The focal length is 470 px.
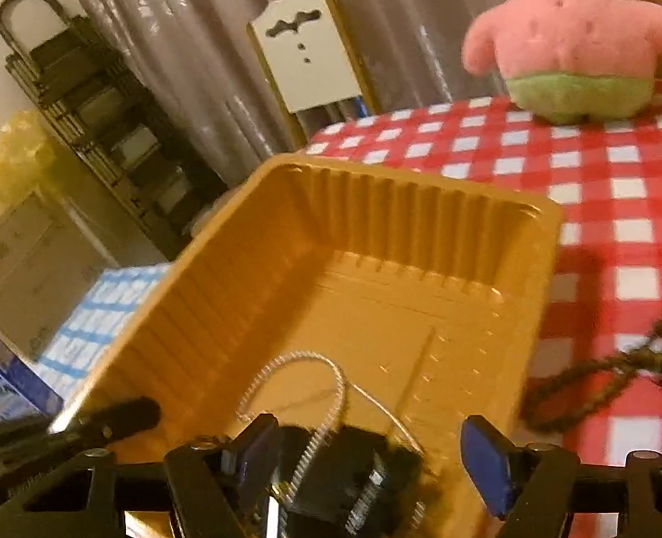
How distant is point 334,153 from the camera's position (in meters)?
0.613

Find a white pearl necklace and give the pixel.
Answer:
(301,373)

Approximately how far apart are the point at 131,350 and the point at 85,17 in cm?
232.6

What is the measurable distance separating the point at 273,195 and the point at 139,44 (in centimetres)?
199.7

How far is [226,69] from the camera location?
1755mm

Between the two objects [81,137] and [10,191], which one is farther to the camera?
[81,137]

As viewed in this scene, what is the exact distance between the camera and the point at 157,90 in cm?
204.9

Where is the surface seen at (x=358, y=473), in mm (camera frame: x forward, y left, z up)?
(207, -12, -94)

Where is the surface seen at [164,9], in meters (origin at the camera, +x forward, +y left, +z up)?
(1.665, 0.685, 1.053)

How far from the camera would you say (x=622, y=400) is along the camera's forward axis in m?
0.210

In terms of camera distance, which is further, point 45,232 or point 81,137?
point 81,137

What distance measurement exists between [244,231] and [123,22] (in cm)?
204.2

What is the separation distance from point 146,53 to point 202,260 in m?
2.023

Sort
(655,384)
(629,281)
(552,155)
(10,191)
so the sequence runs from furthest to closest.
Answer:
1. (10,191)
2. (552,155)
3. (629,281)
4. (655,384)

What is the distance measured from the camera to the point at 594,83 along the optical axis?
1.204ft

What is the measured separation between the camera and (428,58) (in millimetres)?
1410

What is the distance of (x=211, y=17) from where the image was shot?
5.313 feet

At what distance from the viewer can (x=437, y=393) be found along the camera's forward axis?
270mm
